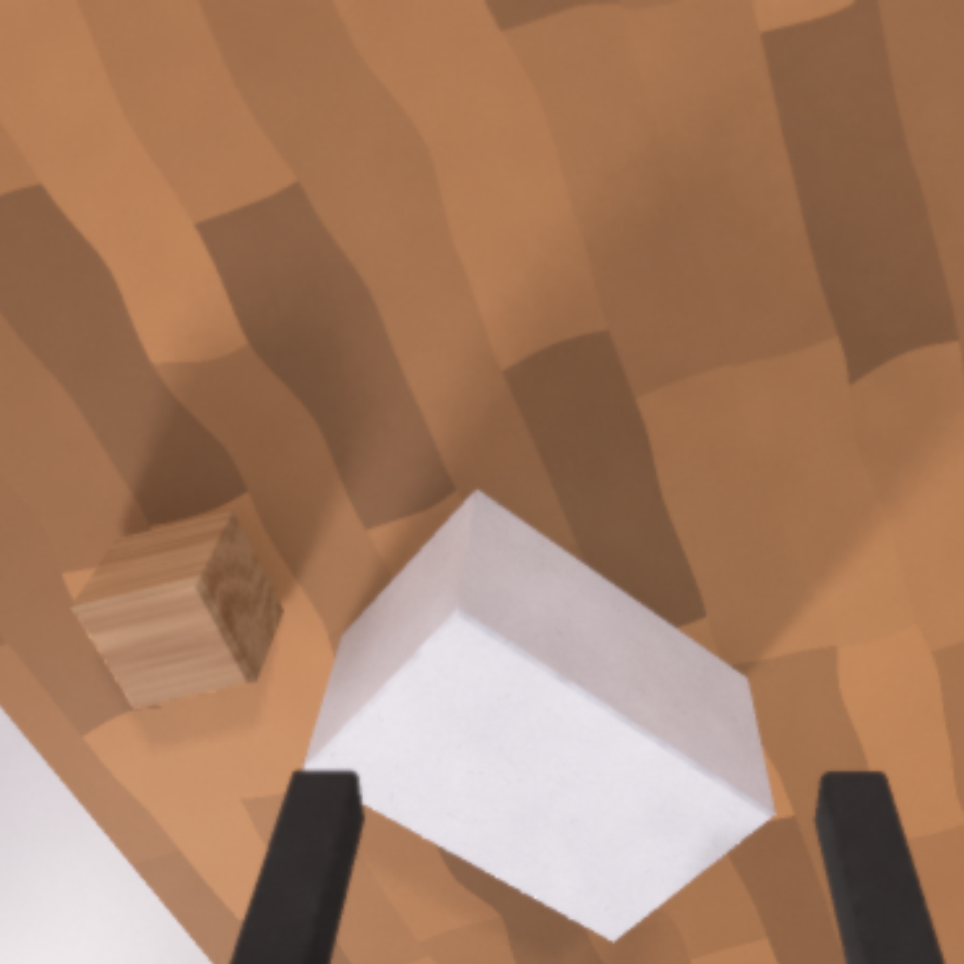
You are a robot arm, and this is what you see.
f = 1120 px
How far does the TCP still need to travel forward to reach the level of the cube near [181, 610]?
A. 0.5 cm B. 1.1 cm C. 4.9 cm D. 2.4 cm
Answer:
C.
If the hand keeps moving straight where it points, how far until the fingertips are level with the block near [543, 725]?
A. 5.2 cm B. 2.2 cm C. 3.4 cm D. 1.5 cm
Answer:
C.
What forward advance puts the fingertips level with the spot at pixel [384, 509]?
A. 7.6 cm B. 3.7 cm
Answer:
A.
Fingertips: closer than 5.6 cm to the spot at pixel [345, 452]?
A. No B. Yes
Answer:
A.
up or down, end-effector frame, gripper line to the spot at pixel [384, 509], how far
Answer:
0.4 cm up
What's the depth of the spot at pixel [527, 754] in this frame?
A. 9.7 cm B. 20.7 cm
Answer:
B.
